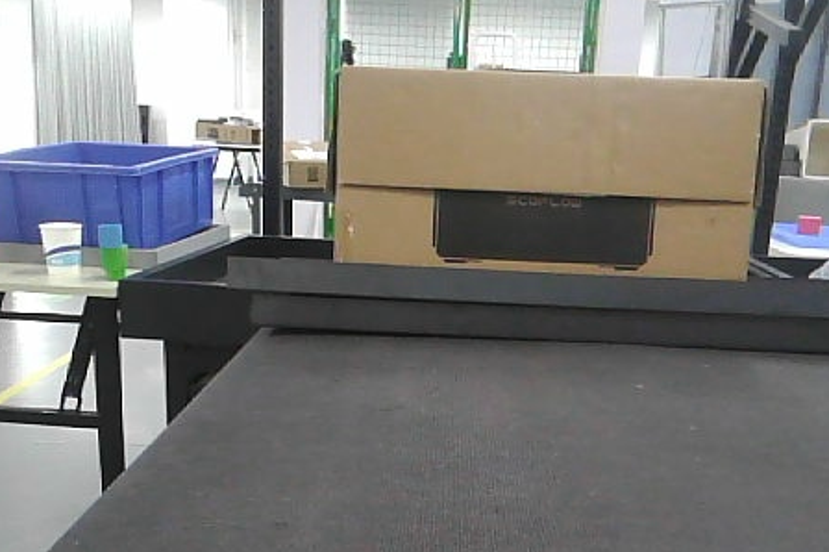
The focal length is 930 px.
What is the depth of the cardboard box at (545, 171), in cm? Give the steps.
Physical size ≈ 45.7 cm
Endpoints: (338, 163), (756, 180)
Size in pixels = sqrt((756 - 338)^2 + (180 - 163)^2) = 418 px
Distance from the camera = focal length * physical size / size in pixels = 930 * 45.7 / 418 = 101.7 cm
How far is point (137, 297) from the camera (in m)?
1.417
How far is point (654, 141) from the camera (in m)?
0.997
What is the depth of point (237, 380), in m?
0.862
